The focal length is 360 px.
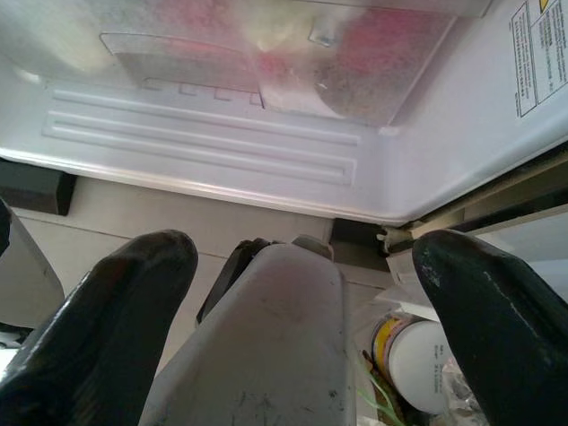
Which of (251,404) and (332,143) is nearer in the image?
(251,404)

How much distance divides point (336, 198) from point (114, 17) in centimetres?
31.1

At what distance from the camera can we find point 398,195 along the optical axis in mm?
433

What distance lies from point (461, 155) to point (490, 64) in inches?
2.70

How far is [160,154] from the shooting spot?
48.2cm

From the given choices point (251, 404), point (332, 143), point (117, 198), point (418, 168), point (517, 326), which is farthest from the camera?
point (117, 198)

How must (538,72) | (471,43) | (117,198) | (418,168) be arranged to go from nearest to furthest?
(538,72) → (471,43) → (418,168) → (117,198)

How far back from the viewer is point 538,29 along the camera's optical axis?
0.623 ft

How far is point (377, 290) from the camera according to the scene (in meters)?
0.514

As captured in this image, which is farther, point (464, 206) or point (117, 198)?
point (117, 198)

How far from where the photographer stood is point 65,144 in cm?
49.2

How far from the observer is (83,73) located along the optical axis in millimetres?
477

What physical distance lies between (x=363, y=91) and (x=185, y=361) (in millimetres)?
356

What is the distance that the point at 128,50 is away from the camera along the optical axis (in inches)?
16.09

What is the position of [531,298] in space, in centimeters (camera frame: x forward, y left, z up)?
(6.6, -4.5, -1.6)

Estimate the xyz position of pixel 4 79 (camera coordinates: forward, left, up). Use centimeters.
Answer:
(48.6, 37.6, 18.0)

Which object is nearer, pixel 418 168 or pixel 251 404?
pixel 251 404

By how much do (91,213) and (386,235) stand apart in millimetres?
451

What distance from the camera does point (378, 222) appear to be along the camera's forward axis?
0.477 m

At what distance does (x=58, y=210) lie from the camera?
560 mm

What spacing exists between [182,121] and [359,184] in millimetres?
250

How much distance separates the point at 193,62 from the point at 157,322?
0.388m

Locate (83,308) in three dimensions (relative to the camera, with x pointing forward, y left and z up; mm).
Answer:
(63, 35, -17)
